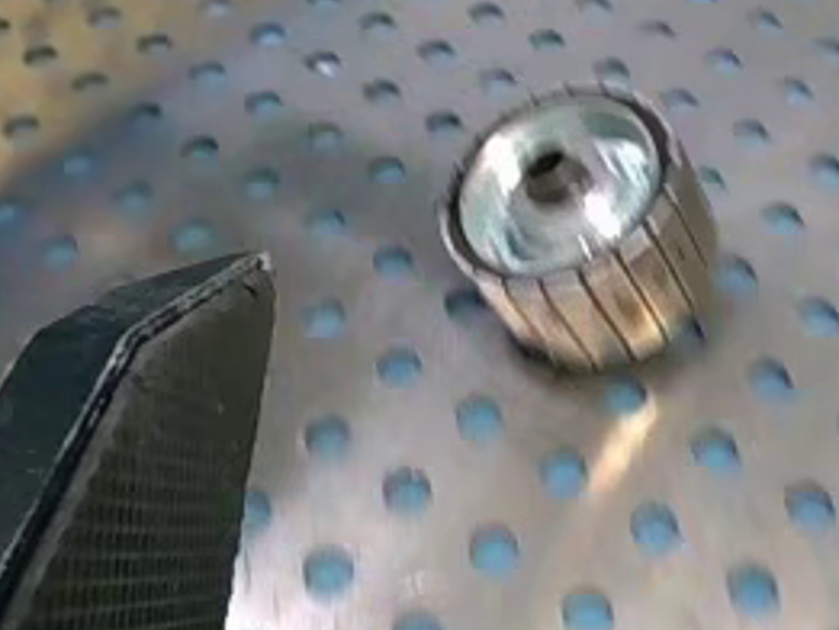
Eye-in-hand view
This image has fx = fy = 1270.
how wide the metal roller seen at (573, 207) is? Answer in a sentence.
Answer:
The real width of the metal roller seen at (573, 207) is roughly 3.5 cm.
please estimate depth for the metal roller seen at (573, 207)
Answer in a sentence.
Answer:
The distance from the camera to the metal roller seen at (573, 207) is 18.6 cm.
